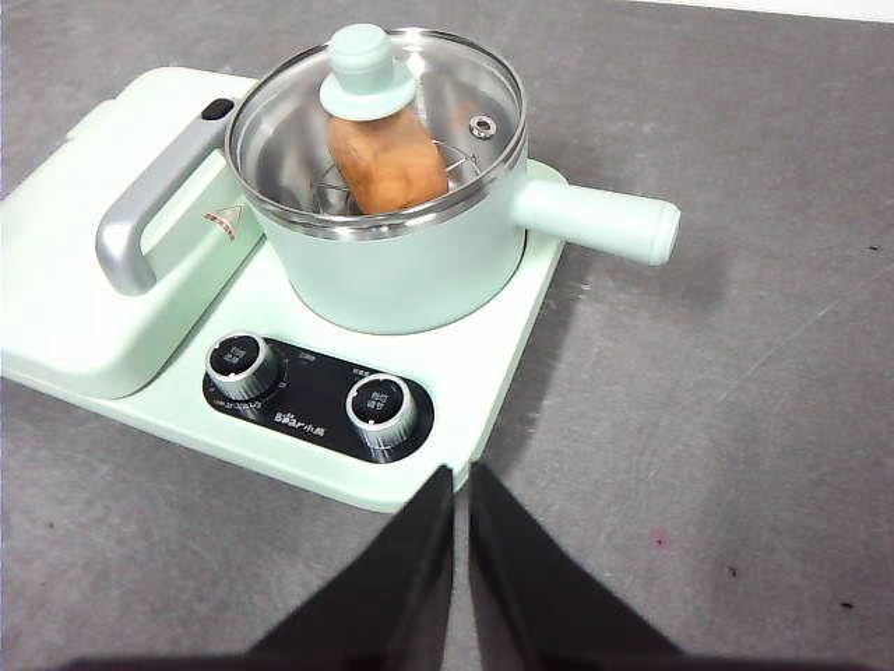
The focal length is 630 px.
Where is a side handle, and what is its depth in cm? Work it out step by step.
Pixel: (599, 225)
Edge pixels: (515, 192), (675, 238)
Size in the image = sqrt((675 - 515)^2 + (238 - 192)^2) = 166 px
Real size: about 8.3 cm
Depth = focal length * real size / size in the image = 630 * 8.3 / 166 = 31.5 cm
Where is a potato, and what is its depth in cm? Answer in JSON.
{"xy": [387, 157], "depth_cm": 32.8}
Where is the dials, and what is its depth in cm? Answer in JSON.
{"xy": [379, 401], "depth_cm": 31.4}
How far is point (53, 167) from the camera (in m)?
0.435
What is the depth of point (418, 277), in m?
0.323
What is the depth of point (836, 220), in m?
0.453
